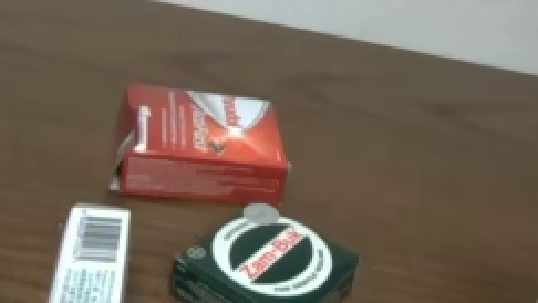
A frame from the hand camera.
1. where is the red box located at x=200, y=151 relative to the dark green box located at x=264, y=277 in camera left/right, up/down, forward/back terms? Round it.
left 2 inches; up 2 inches; forward 2 inches
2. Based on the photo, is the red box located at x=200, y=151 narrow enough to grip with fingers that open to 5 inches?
yes
